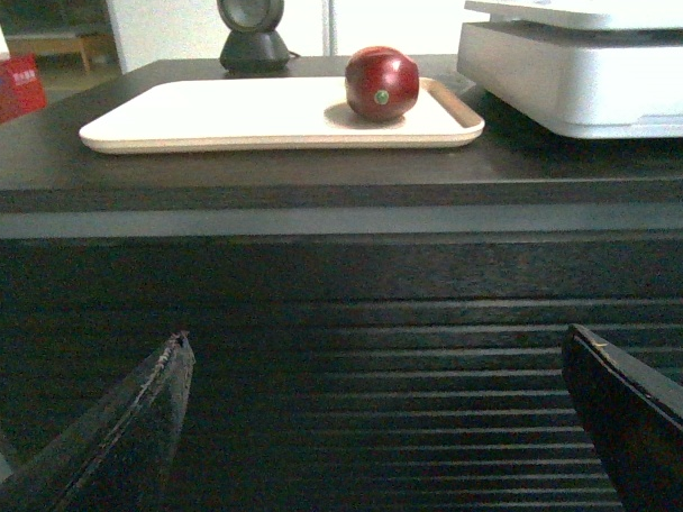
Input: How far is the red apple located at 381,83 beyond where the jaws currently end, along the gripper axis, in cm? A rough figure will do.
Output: ~29 cm.
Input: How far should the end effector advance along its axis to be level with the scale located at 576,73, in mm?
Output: ~217 mm.
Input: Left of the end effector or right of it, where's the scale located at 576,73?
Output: Right.
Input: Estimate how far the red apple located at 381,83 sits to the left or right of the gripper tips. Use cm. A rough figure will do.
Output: Right: 3 cm.
